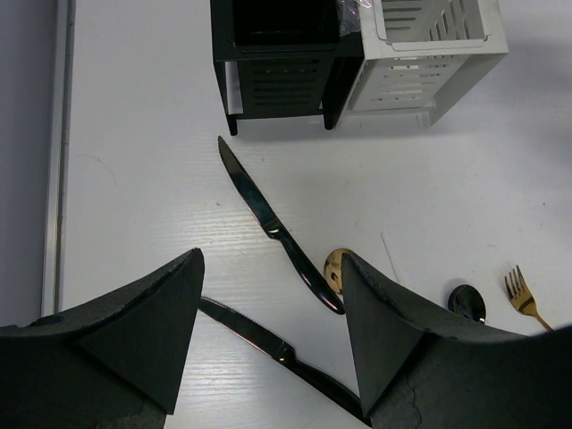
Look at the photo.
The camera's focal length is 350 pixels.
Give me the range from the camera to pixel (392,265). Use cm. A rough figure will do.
Depth: 35 cm.
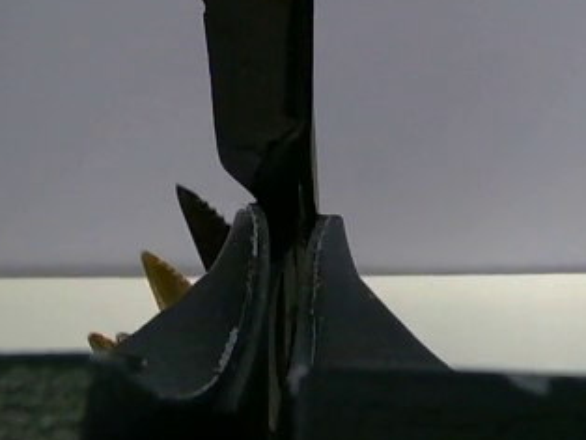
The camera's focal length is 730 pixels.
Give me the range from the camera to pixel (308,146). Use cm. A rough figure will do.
Depth: 14 cm.
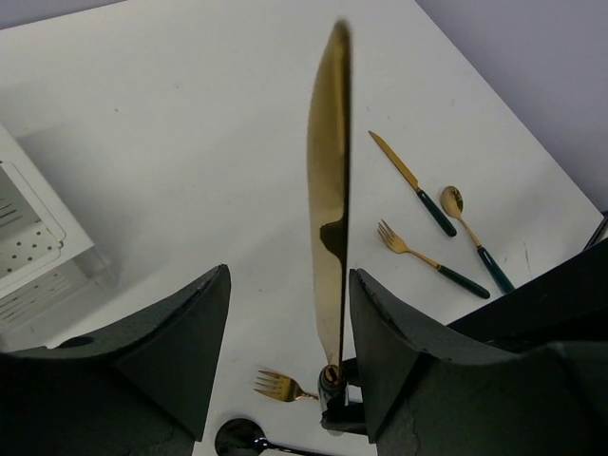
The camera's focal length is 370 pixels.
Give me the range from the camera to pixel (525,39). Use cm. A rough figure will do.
Depth: 65 cm.
